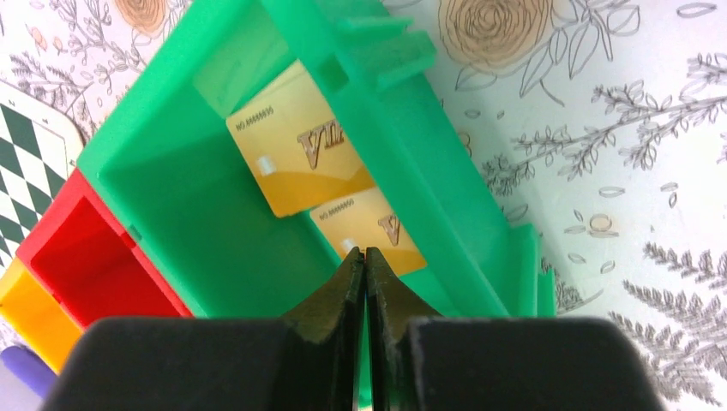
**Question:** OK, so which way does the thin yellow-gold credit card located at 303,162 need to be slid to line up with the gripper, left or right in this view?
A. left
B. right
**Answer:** B

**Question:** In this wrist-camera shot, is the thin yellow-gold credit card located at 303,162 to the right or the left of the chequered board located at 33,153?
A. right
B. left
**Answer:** A

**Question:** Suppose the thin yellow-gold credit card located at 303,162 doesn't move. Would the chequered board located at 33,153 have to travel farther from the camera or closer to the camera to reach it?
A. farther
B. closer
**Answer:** B

